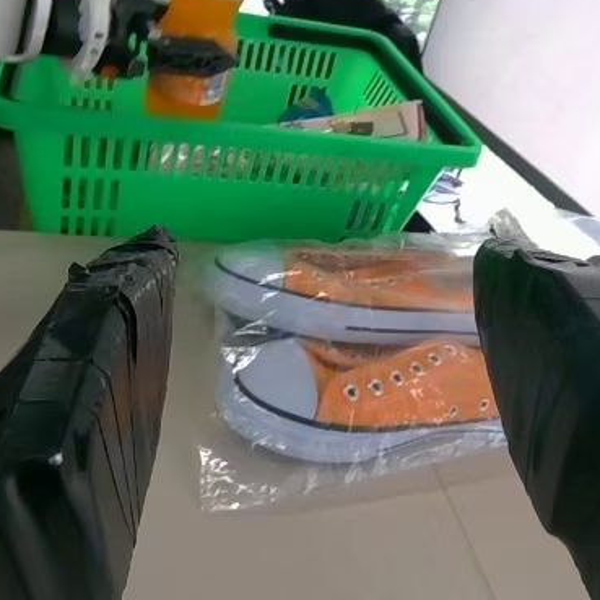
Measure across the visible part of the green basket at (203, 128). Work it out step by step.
Real span ~ 37.9 cm
Opposite edges: (15, 131), (464, 124)
Span in the image = sqrt((464 - 15)**2 + (131 - 124)**2) = 449 px
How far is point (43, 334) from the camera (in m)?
0.07
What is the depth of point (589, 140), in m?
0.97
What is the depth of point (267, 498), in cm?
35.8
